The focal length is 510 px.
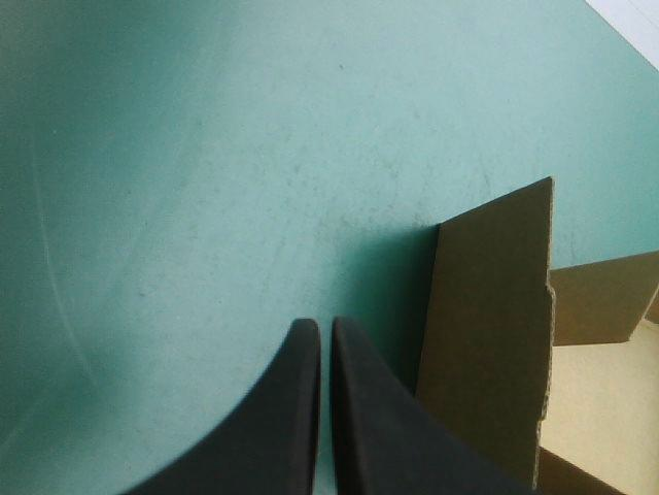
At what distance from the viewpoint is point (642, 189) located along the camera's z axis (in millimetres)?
529

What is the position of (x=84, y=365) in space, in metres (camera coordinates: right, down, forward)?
(-0.110, 0.066, 0.236)

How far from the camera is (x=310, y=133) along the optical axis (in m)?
0.331

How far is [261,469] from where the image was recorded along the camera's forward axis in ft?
0.205

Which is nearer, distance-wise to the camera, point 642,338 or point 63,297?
point 63,297

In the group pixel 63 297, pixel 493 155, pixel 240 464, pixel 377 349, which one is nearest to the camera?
pixel 240 464

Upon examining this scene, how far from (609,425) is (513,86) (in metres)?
0.290

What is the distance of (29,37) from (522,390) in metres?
0.291

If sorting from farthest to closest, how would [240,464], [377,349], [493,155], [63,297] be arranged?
[493,155]
[377,349]
[63,297]
[240,464]

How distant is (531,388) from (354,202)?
0.515ft

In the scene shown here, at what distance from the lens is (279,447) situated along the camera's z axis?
0.224 ft

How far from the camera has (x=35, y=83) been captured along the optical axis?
0.253m

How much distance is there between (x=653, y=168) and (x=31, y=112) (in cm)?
57.8

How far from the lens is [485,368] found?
264 millimetres

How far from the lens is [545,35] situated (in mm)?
501

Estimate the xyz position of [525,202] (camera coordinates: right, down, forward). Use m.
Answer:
(0.108, -0.010, 0.275)

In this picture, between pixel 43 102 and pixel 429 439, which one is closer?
pixel 429 439

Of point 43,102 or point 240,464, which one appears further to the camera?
point 43,102

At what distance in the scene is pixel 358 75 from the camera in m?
0.365

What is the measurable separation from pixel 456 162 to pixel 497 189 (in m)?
0.046

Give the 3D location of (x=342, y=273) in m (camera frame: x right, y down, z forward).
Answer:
(0.011, 0.033, 0.319)

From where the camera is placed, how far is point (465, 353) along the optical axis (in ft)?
0.940

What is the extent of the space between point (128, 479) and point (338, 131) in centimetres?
23.1
